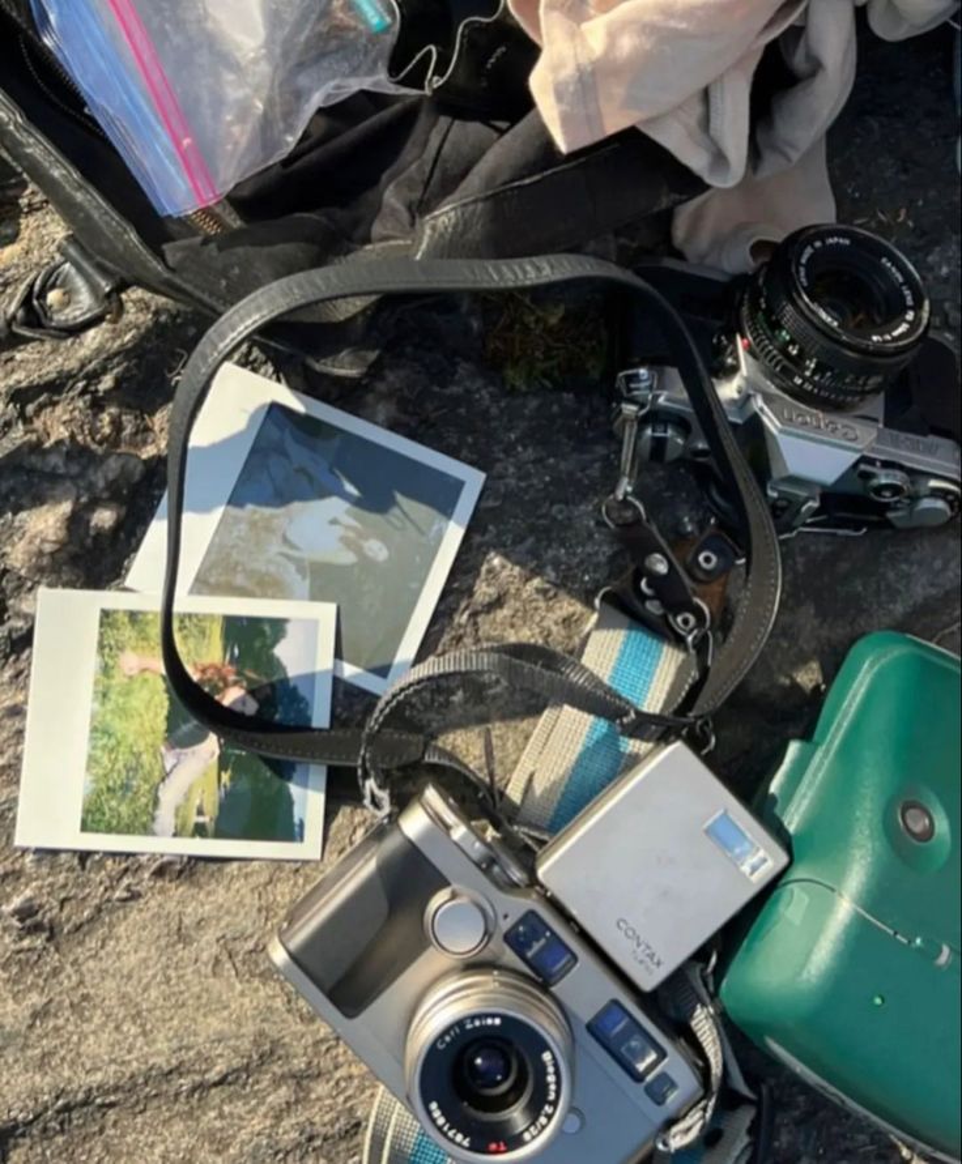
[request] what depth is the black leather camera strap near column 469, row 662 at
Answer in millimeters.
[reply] About 631 millimeters
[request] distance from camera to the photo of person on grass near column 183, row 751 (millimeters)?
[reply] About 666 millimeters
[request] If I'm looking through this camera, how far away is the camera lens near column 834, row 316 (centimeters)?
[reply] About 63.1 centimeters
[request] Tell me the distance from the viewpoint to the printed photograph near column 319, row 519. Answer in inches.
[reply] About 26.6 inches
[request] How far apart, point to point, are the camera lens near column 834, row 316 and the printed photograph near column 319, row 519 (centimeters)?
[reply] About 18.1 centimeters
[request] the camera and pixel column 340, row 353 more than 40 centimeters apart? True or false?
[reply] True
